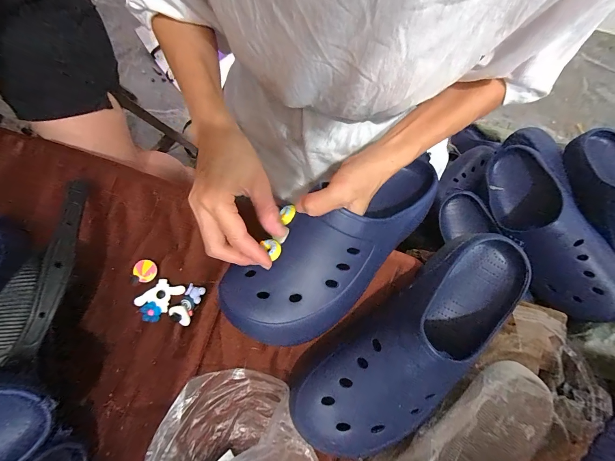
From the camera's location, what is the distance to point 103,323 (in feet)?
1.215

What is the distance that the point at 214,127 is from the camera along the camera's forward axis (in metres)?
0.281

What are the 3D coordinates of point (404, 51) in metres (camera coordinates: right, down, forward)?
(0.078, -0.143, 0.237)

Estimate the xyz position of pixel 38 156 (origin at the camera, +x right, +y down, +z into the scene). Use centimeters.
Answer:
(-36.8, -10.1, 40.6)

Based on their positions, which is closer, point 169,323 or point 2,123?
point 169,323

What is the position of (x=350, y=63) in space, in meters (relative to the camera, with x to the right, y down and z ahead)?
(0.038, -0.150, 0.266)

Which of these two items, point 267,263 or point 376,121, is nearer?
point 267,263

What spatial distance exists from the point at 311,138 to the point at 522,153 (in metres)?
0.391

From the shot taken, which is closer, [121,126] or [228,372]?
[228,372]

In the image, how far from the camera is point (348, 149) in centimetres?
40.8

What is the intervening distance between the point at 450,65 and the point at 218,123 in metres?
0.211

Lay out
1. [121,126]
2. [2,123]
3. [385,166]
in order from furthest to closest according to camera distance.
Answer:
[2,123] > [121,126] > [385,166]

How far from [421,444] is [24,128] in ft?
5.171

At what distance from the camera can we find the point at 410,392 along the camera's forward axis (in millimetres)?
281

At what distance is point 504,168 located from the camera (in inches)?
21.32

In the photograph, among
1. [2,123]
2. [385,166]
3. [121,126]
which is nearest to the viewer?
[385,166]

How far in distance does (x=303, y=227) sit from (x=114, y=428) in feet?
1.069

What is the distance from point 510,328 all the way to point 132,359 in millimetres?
450

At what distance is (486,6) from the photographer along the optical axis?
0.202 metres

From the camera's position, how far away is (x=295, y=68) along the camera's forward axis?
28.7cm

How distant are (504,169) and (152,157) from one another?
2.320 ft

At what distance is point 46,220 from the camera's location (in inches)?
15.57

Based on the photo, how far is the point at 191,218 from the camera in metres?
0.393
